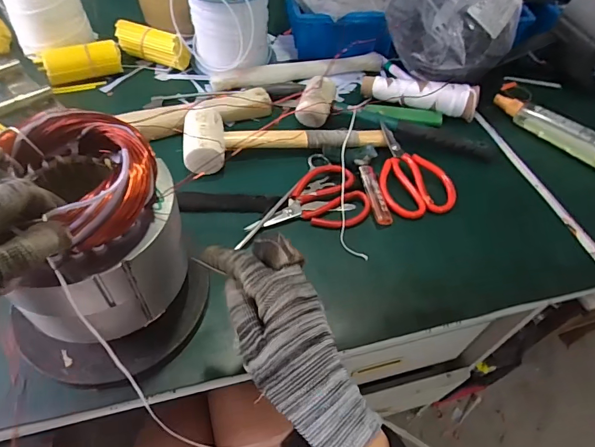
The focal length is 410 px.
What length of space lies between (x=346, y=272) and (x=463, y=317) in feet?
0.44

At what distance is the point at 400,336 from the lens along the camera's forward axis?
44.5 cm

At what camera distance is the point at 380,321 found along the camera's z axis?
454 mm

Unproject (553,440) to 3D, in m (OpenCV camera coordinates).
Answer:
(0.664, 0.562, 1.082)

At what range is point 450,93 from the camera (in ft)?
2.00

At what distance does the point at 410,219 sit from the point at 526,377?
34.29 inches

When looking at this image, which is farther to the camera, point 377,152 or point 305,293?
point 377,152

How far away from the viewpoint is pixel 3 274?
21.9 centimetres

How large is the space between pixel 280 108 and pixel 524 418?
105.8 cm

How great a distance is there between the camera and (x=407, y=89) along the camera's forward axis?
2.034 feet

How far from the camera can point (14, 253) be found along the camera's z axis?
0.23 meters

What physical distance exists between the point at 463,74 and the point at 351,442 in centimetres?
55.1

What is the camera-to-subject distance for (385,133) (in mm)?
578

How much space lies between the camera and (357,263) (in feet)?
1.57

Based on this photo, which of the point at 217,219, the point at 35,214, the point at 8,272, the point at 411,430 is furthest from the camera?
the point at 411,430

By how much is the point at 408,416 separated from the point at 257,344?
3.150ft

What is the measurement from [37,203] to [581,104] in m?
0.79

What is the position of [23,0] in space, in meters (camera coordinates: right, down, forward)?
(-0.427, -0.346, 0.612)

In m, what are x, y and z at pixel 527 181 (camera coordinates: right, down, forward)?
(0.307, -0.056, 0.557)

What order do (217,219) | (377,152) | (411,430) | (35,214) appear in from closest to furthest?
(35,214) < (217,219) < (377,152) < (411,430)

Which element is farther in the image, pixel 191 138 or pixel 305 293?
pixel 191 138

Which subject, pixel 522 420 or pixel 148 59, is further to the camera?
pixel 522 420

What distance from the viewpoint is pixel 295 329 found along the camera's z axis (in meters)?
0.26
